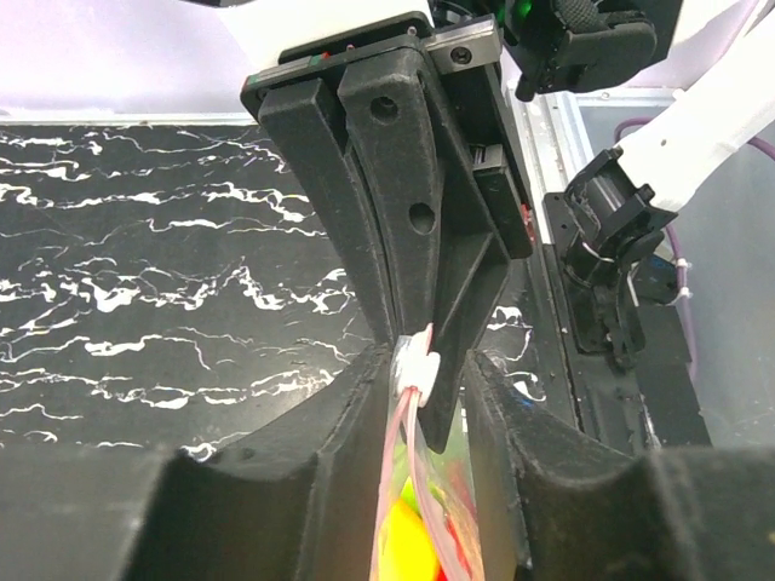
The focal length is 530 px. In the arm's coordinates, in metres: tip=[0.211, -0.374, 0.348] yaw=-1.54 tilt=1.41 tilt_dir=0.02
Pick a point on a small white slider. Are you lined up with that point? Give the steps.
Small white slider: at (415, 358)
Where the gripper would land if it went straight down: (421, 375)
Offset right in the picture ≈ -0.002 m
Offset up in the picture ≈ 0.005 m
Picture right, in the arm's axes = (cos(yaw), sin(yaw)) = (cos(-1.54), sin(-1.54)) = (0.031, -1.000)
Picture up, in the arm's axes = (-sin(yaw), cos(yaw)) = (1.000, 0.031)
Move = offset right × picture right + offset up × picture up = -0.002 × (0.031, -1.000) + 0.005 × (1.000, 0.031) = (0.005, 0.002) m
New position = tip + move = (0.211, -0.374) + (0.005, 0.002) = (0.216, -0.372) m
Length of the move = √(0.005² + 0.002²) = 0.005 m
Lined up (within 0.02 m)? 0.005 < 0.02, so yes
